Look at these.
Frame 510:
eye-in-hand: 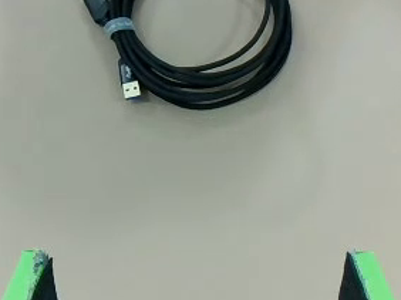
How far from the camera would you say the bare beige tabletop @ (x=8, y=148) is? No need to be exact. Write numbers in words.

Three hundred fifty-nine millimetres

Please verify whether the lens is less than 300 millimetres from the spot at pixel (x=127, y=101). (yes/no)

No

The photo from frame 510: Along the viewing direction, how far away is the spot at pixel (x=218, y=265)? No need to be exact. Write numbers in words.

Three hundred forty-six millimetres

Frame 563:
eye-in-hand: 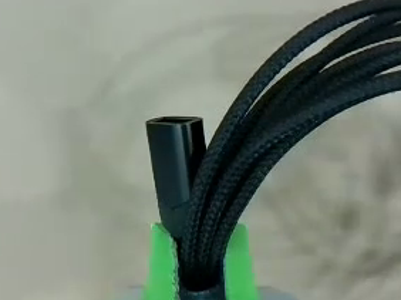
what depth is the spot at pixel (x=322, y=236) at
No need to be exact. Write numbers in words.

Two hundred fourteen millimetres

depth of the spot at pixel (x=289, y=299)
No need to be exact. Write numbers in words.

One hundred eighteen millimetres

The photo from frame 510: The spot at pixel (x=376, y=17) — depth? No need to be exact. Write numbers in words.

Four hundred fourteen millimetres

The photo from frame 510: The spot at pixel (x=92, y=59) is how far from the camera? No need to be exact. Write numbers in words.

Three hundred eighty-four millimetres

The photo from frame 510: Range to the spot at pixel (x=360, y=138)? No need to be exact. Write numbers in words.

Three hundred eighty millimetres

